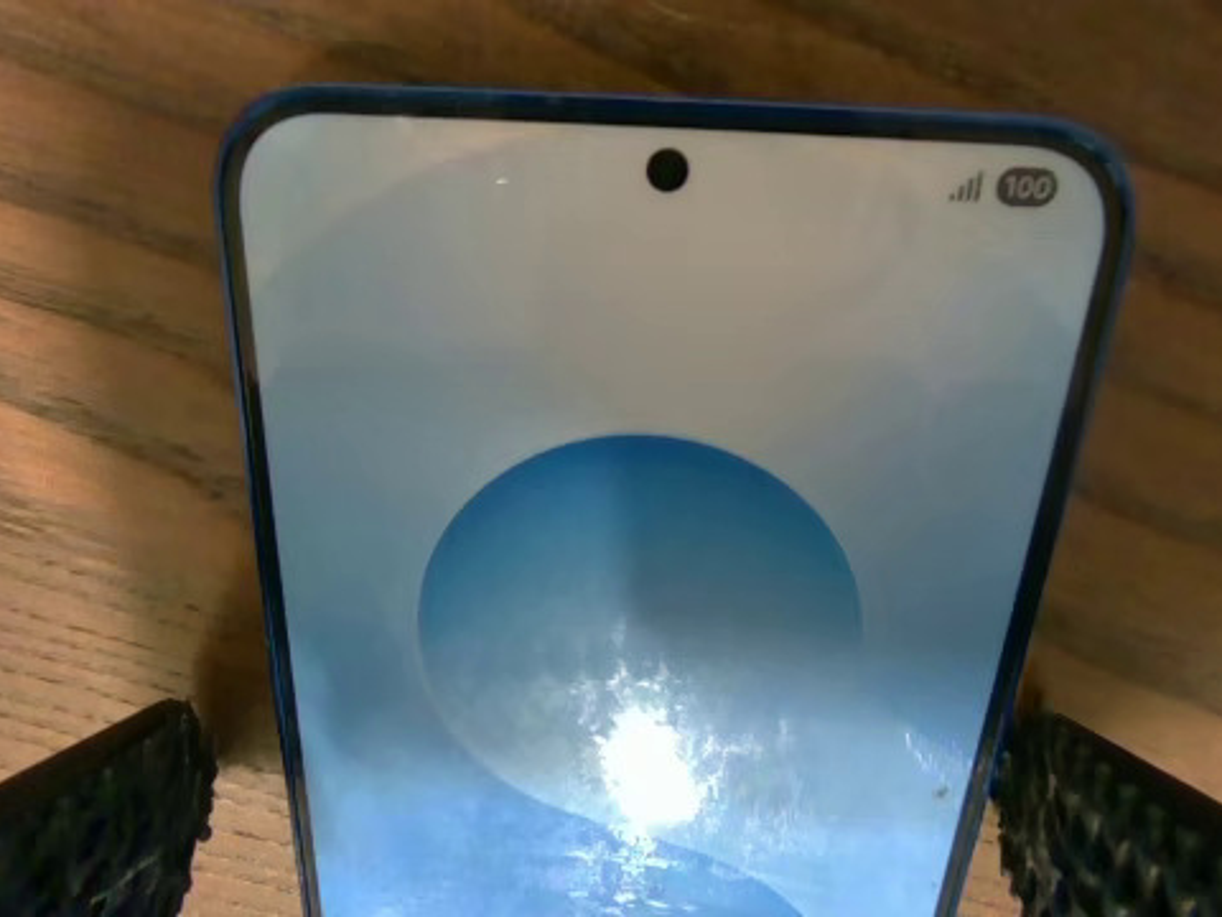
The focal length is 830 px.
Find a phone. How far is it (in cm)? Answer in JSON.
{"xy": [670, 345], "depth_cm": 7.2}
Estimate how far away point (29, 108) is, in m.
0.07
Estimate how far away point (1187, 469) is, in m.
0.08
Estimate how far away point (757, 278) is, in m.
0.07
